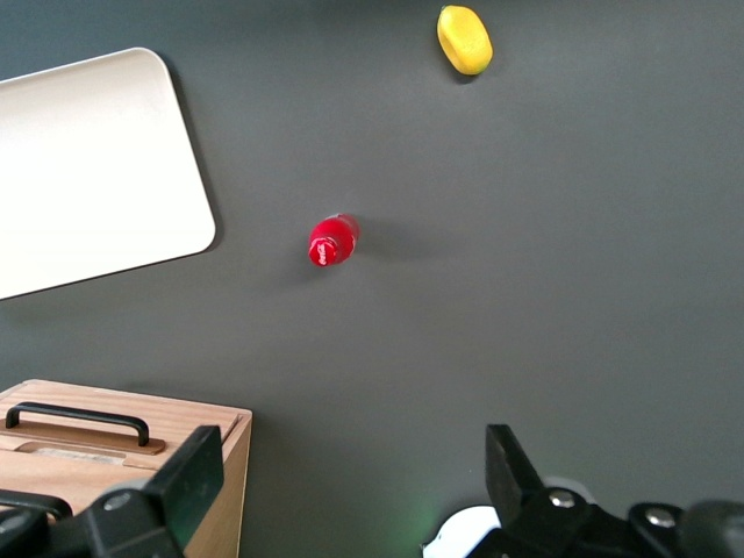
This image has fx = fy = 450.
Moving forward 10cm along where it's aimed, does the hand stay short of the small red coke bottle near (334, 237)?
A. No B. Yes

B.

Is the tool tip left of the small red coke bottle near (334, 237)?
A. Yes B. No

B.

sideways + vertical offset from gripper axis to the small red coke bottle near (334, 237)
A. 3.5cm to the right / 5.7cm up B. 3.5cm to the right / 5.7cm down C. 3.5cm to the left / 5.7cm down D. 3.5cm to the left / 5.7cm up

D.

